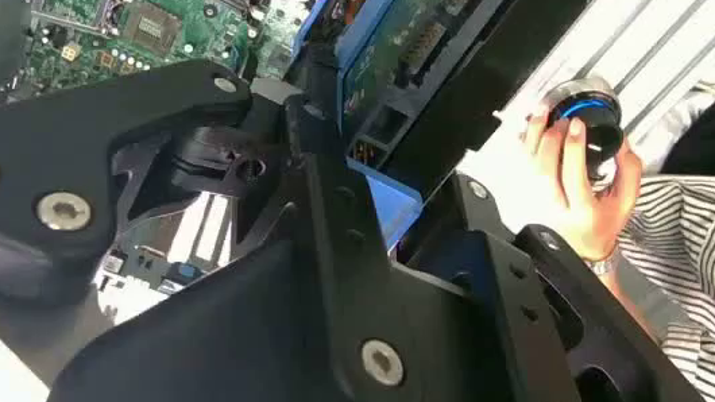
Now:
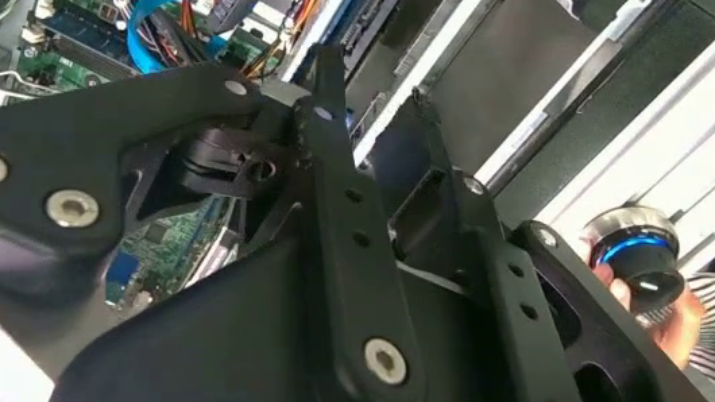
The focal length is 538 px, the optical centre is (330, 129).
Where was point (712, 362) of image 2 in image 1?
[667, 266]
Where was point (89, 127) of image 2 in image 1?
on the gripper
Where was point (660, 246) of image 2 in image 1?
[604, 108]
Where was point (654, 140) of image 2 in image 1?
[597, 16]
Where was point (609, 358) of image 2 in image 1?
on the gripper
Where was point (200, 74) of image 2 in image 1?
on the gripper
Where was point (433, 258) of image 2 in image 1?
on the gripper
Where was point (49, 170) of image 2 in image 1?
on the gripper
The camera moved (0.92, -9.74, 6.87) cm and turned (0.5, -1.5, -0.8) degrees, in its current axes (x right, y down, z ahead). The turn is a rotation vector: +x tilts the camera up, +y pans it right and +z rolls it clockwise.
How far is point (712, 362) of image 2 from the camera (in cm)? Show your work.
Same point in image 1: (667, 266)
Lens distortion: small
Corrected for the turn = (667, 266) rotated by (-0.5, 1.5, 0.8) degrees = (686, 278)
Disparity in y = 278 - 362 = -84 px
Pixels from centre = 278 - 129 = 149 px
Depth = (focal length * move down - pixels from centre * move ahead) / disparity = (538 * (-9.74) - 149 * 6.87) / (-84) = (-5240.12 - 1023.63) / (-84) = -6263.75 / (-84) = 74.6 cm
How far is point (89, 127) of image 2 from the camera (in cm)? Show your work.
Same point in image 1: it moves with the camera, so can't triangulate
Depth by eye ≈ 8.0 cm
